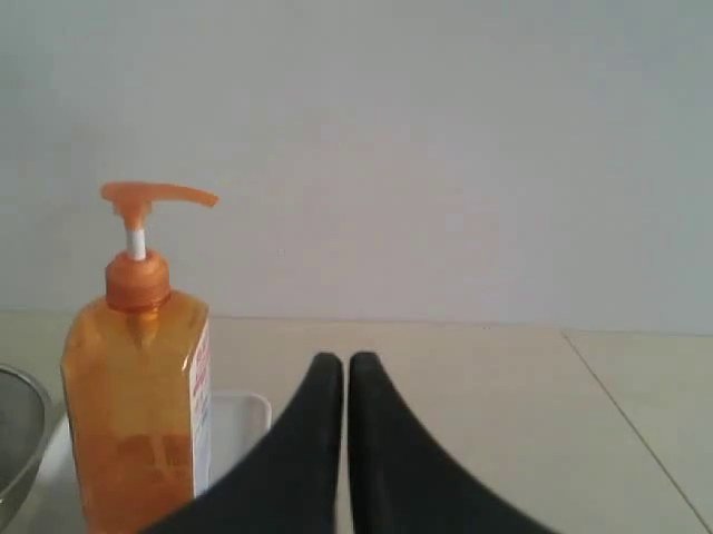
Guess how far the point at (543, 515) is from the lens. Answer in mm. Approximately 470 millimeters.
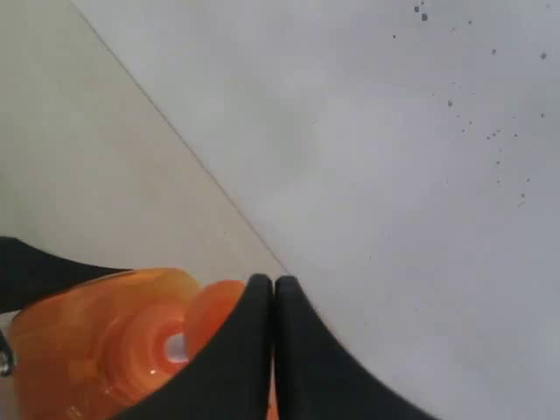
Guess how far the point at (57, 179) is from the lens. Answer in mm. Approximately 456 millimeters.
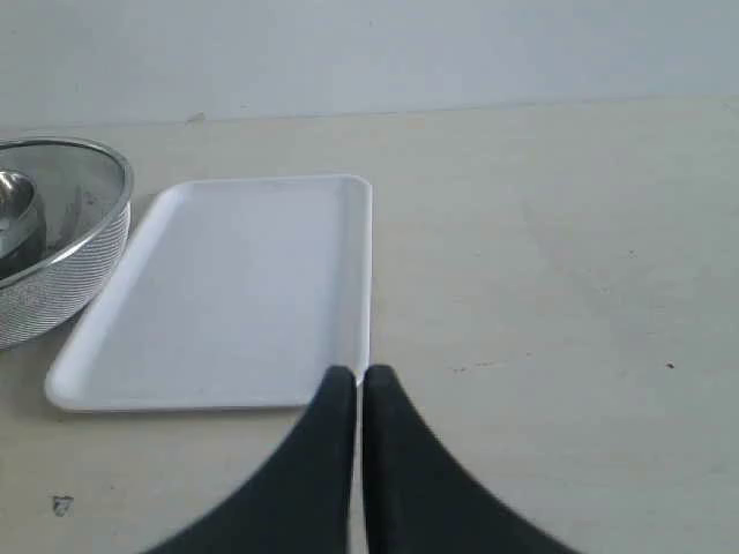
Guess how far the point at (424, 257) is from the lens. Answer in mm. Approximately 428 millimeters.
